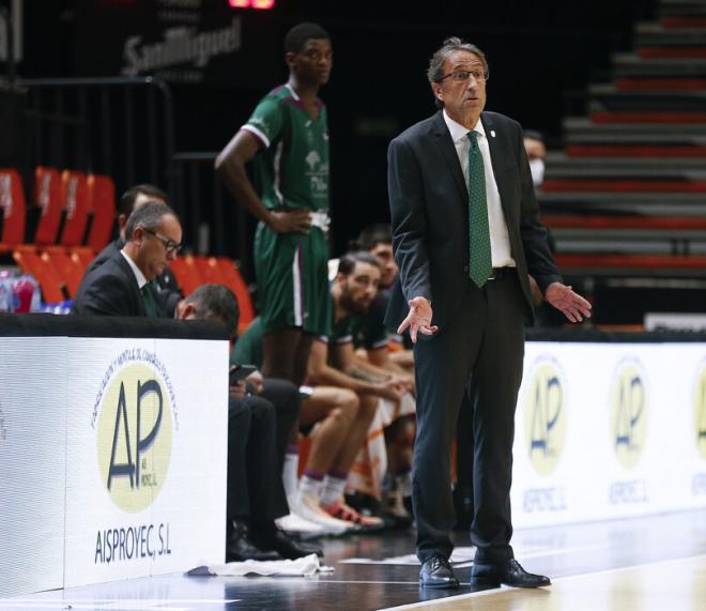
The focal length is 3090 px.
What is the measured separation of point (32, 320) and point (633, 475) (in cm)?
686

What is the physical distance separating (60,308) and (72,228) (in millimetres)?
7320

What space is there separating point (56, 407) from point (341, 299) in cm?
579

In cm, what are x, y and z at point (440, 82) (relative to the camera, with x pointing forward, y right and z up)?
(1027, 29, 74)

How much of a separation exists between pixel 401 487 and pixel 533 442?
170 centimetres

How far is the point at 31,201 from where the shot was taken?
20.9m

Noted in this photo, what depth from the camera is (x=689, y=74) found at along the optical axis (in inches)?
1398

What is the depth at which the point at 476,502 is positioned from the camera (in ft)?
33.3

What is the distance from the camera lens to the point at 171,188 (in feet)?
71.3

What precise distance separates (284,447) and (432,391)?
2729mm

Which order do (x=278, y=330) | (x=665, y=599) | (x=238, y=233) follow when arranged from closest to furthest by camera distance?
1. (x=665, y=599)
2. (x=278, y=330)
3. (x=238, y=233)

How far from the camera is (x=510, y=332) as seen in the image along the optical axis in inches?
403

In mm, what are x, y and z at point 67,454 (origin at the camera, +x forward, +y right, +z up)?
(9641, -891, -465)

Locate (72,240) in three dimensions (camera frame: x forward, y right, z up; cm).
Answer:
(2197, -200, 46)

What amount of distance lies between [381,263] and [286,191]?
392 centimetres

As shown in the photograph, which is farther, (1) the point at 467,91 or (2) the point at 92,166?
(2) the point at 92,166

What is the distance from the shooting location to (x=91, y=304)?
36.5ft

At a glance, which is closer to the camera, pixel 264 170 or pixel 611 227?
pixel 264 170

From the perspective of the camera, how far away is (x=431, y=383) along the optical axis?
398 inches

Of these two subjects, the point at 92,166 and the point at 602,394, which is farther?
the point at 92,166

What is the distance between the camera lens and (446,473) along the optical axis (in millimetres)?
10070

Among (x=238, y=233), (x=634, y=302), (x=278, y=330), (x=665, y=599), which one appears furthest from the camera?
(x=238, y=233)

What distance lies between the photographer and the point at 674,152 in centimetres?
3409
